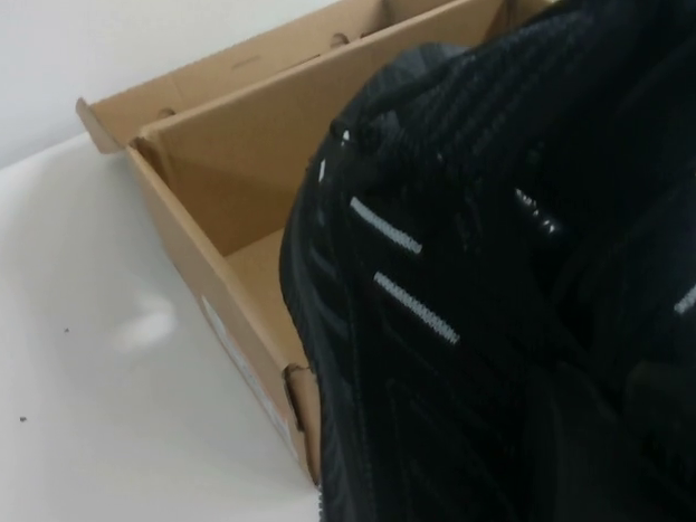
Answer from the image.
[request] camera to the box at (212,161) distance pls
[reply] 47.4 centimeters
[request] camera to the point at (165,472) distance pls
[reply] 41.5 centimeters
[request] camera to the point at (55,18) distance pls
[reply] 57.1 centimeters
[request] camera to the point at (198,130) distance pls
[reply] 45.6 centimeters
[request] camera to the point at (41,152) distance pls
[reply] 64.5 centimeters
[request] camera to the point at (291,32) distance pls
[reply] 64.8 centimeters
